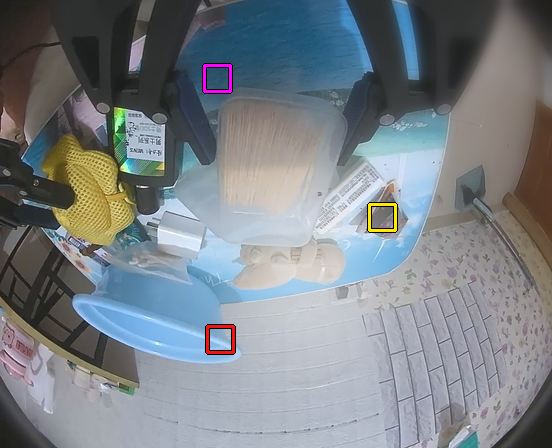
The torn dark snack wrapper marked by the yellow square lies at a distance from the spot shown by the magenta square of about 18 cm.
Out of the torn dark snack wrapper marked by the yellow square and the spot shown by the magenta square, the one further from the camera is the torn dark snack wrapper marked by the yellow square.
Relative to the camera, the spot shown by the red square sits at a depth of 19 cm.
